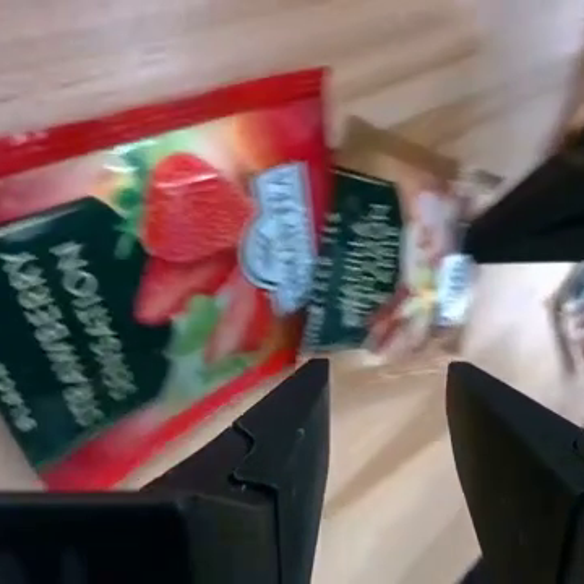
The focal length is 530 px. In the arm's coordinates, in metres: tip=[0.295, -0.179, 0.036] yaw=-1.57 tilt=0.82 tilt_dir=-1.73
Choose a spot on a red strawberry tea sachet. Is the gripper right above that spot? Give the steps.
Red strawberry tea sachet: at (120, 278)
Going straight down, the gripper lands at: (300, 335)
Offset right in the picture ~ -0.038 m
Offset up in the picture ~ 0.028 m
Picture right, in the arm's axes = (cos(yaw), sin(yaw)) = (cos(-1.57), sin(-1.57)) = (0.001, -1.000)
Picture up, in the arm's axes = (-sin(yaw), cos(yaw)) = (1.000, 0.001)
Move = offset right * picture right + offset up * picture up = -0.038 * (0.001, -1.000) + 0.028 * (1.000, 0.001) = (0.028, 0.038) m
Goal = tip + move = (0.295, -0.179) + (0.028, 0.038) = (0.323, -0.141) m
Length of the move = sqrt(0.028**2 + 0.038**2) = 0.047 m
Lined up (within 0.02 m)? 0.047 >= 0.02, so no
